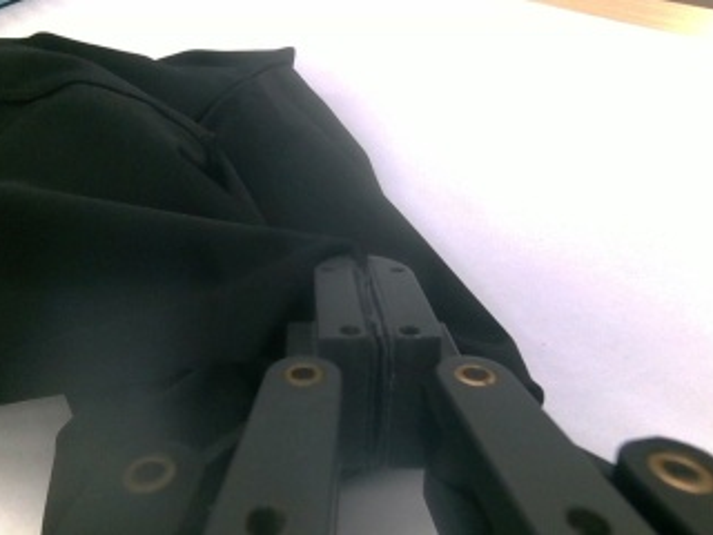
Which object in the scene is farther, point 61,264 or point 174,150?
point 174,150

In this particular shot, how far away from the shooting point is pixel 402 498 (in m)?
0.12

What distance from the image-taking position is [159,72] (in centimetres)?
19.3

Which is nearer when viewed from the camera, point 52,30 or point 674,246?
point 674,246

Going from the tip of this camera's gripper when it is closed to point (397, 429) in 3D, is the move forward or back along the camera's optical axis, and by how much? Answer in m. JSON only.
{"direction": "back", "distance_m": 0.032}

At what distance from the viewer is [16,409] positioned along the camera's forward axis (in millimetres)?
133

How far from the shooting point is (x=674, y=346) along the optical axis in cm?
15.7

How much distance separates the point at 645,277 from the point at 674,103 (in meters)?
0.12

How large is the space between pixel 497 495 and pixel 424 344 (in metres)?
0.03

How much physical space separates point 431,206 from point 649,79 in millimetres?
150

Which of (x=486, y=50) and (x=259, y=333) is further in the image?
(x=486, y=50)

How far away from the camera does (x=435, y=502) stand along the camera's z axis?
0.08 meters

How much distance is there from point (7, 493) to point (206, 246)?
87 mm

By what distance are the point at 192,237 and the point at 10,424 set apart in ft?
0.25

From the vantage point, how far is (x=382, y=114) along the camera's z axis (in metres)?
0.24

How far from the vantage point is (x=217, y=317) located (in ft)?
0.42

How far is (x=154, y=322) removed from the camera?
13.0 centimetres

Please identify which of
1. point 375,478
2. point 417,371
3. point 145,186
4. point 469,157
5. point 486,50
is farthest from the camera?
point 486,50

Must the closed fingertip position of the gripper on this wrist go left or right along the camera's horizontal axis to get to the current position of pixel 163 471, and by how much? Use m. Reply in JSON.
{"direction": "left", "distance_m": 0.022}

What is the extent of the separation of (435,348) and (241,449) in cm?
3.7

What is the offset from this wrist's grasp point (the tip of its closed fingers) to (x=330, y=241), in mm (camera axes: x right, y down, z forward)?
(-6, -13, 19)

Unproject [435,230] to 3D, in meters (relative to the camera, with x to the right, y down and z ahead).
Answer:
(0.030, -0.014, 0.189)

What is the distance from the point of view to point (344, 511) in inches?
4.90

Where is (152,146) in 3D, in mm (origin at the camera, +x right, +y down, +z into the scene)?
(-69, -41, 158)

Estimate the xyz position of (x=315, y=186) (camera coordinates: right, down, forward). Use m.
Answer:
(-0.015, -0.029, 0.172)

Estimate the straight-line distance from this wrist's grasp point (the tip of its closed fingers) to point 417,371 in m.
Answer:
0.04

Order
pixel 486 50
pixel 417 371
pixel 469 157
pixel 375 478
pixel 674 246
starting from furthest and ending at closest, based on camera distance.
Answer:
pixel 486 50 > pixel 469 157 > pixel 674 246 > pixel 375 478 > pixel 417 371
